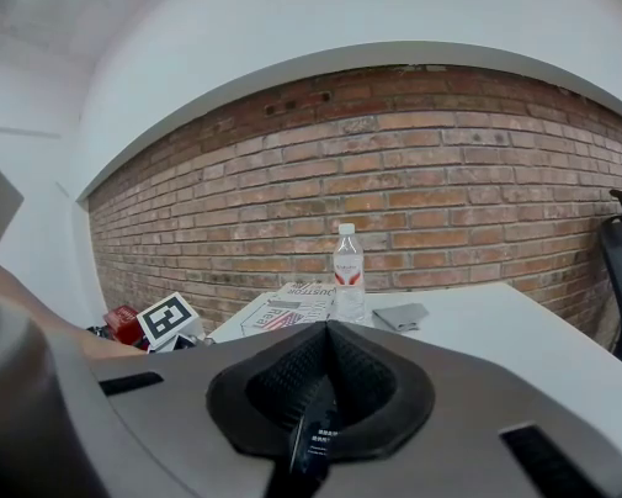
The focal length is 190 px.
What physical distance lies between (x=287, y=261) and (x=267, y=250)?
0.262ft

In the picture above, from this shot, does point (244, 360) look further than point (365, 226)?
No

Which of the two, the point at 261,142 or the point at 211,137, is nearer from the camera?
the point at 261,142

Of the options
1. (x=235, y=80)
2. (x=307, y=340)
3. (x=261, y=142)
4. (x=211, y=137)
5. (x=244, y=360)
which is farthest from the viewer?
(x=211, y=137)

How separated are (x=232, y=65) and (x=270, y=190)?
0.42 m

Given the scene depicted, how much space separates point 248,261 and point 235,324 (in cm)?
26.0

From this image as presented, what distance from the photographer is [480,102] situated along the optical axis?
332 millimetres

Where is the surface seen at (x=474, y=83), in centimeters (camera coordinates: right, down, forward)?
(50.7, -50.9, 31.9)

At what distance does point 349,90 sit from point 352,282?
1.843 feet

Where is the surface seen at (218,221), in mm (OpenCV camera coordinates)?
(-356, -101, 678)

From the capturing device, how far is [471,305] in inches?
14.76

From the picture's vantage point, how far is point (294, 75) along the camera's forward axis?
16.65 inches

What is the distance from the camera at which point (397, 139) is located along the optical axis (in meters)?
0.45

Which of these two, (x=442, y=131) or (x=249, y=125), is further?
(x=249, y=125)

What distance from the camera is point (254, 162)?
1.932ft

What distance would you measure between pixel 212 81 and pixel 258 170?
0.34 m

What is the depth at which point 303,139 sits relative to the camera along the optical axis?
0.53 meters

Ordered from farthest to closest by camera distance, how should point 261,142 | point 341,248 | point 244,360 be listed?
point 261,142 > point 341,248 > point 244,360

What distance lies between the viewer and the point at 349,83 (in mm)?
443

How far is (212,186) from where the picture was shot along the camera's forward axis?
660 millimetres

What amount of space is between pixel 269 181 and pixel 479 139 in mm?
677

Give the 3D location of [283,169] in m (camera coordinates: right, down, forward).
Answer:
(-0.090, -0.252, 0.562)

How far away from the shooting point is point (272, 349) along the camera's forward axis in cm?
8.1
